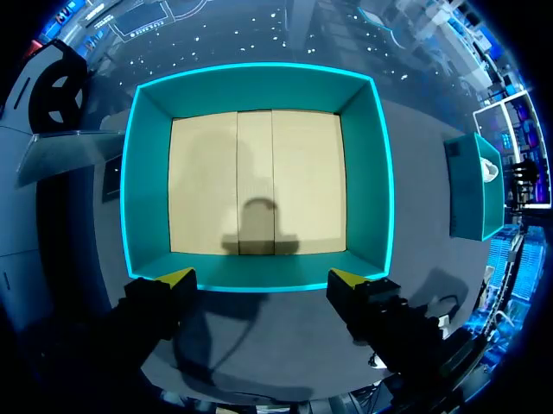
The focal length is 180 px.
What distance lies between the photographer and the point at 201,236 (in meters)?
0.332

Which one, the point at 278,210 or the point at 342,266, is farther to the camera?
the point at 278,210

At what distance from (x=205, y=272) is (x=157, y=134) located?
25.8cm

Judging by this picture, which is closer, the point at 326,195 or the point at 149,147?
the point at 149,147

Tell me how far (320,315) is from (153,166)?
1.494 feet

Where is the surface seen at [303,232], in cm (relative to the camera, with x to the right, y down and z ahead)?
(6.3, 4.9, 33.9)

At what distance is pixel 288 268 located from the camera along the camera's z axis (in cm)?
26.2

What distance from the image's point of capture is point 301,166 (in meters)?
0.335

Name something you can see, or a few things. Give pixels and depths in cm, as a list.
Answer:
- shoebox (148,172): 25.5 cm

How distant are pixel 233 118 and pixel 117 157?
0.984 feet

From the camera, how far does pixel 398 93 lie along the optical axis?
0.344m

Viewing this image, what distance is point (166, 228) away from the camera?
319 mm

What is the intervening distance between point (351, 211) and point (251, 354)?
409 mm

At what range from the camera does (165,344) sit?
334 millimetres

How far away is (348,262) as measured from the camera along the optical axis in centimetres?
26.7

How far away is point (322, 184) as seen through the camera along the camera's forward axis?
1.108 ft

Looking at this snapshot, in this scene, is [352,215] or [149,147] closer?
[149,147]

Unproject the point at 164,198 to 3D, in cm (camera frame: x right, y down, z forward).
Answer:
(-20.7, -1.5, 31.6)
